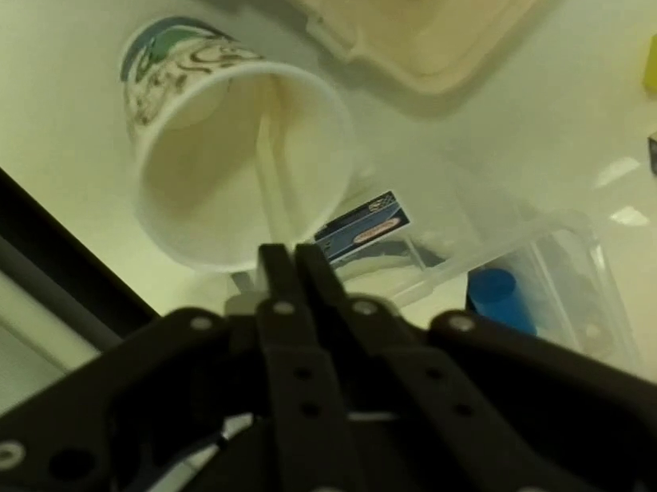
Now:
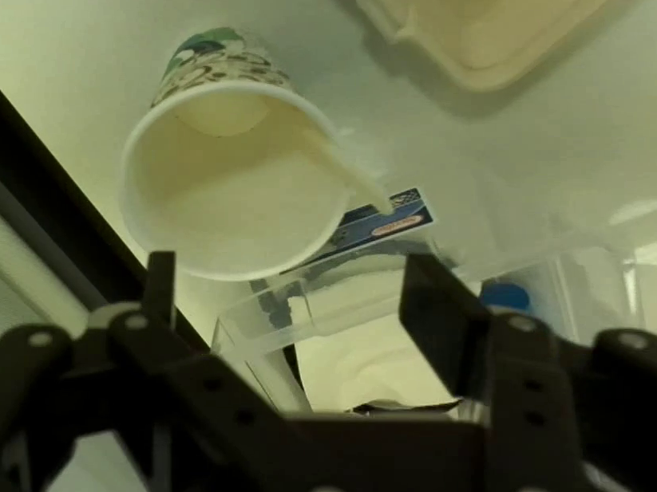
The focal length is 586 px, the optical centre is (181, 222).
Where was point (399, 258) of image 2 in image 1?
[387, 258]
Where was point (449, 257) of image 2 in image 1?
[434, 254]
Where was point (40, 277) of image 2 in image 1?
[41, 321]
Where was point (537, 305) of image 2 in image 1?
[523, 287]
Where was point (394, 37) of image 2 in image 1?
[347, 57]
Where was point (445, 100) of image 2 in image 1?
[405, 106]
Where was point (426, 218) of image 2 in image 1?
[403, 220]
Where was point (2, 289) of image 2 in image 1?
[6, 337]
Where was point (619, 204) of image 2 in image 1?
[585, 181]
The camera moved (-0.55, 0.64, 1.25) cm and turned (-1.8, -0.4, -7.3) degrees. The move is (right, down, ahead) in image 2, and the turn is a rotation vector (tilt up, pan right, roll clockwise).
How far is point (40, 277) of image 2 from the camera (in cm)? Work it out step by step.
In image 1: (41, 321)
Lens distortion: small
Corrected for the turn = (41, 321) rotated by (1.8, 0.4, 7.3) degrees = (36, 284)
Shift in y = 284 − 277 = 7 px, too small to triangulate
Estimated depth ≈ 41.4 cm
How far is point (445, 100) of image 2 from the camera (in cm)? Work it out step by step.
In image 1: (405, 106)
Lens distortion: small
Corrected for the turn = (405, 106) rotated by (1.8, 0.4, 7.3) degrees = (425, 116)
Shift in x = 425 − 445 = -20 px
Pixels from centre = 425 − 181 = 244 px
Depth = (focal length × move right − pixels from centre × move ahead) ÷ shift = (586 × (-0.55) − 244 × 1.25) ÷ (-20) = (-322.3 − 305) ÷ (-20) = -627.3 ÷ (-20) = 31.4 cm
